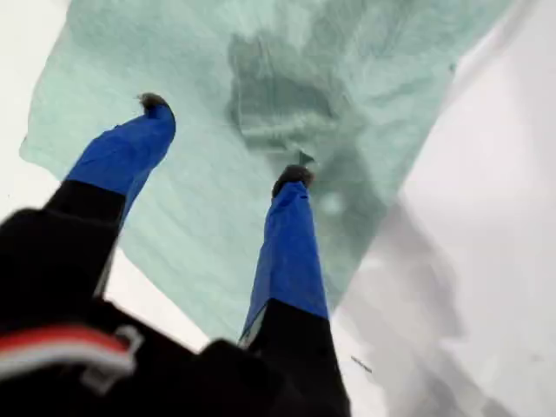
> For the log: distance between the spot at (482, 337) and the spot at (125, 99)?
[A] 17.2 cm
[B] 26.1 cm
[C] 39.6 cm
[B] 26.1 cm
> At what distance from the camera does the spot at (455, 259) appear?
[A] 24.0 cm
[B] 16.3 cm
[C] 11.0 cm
[A] 24.0 cm
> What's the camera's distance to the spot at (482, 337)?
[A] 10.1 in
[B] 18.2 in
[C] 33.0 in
[A] 10.1 in
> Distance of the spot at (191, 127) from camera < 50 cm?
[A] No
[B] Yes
[B] Yes
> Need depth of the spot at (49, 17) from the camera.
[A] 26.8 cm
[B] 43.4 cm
[A] 26.8 cm
